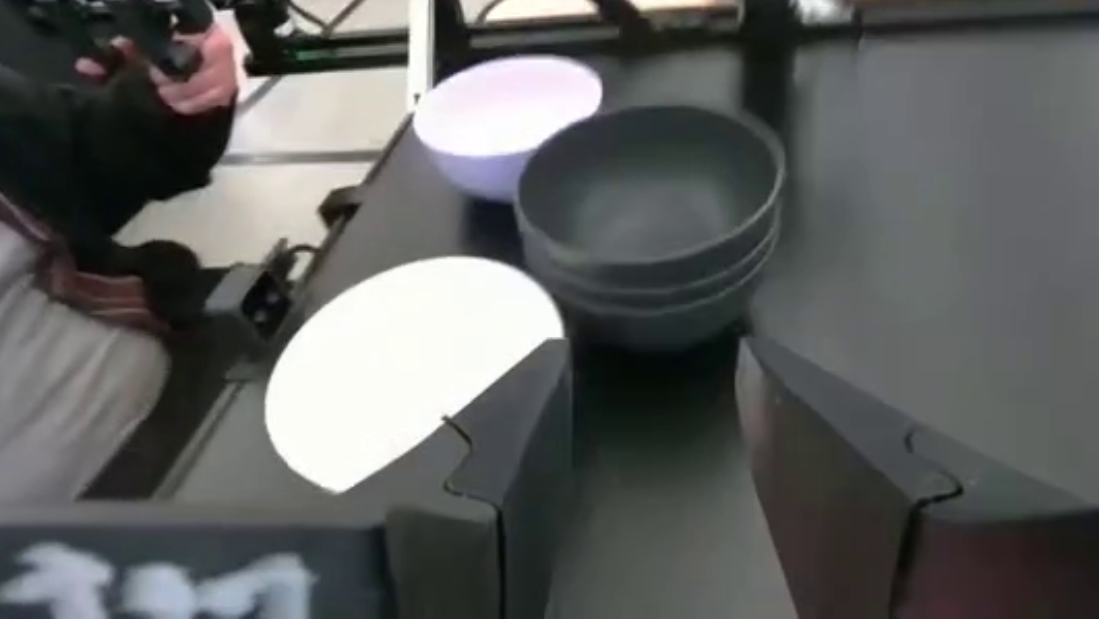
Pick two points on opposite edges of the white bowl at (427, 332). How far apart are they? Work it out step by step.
Actual span: about 14.9 cm
Edge pixels: (274, 448), (512, 269)
Apparent span = sqrt((512 - 274)^2 + (448 - 269)^2) = 298 px
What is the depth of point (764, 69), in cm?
65.5
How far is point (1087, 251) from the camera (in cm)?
42.6
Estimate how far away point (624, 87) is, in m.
0.665
